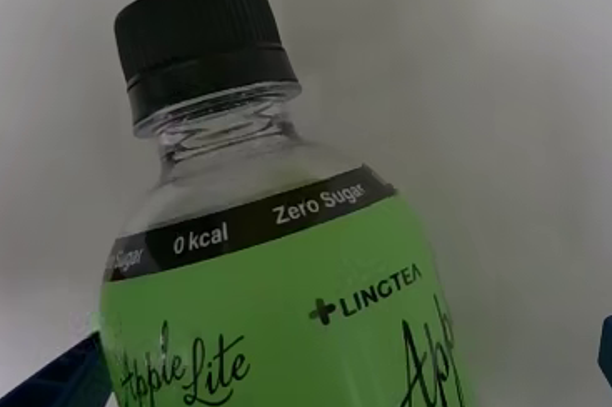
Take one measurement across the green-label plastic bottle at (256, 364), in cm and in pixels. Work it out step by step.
Actual size ≈ 5.8 cm
Endpoints: (119, 405), (445, 308)
Size in pixels = √((445 − 119)² + (405 − 308)²) = 340 px
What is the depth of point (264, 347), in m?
0.10
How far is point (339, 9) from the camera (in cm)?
15.9
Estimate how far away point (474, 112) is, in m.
0.16
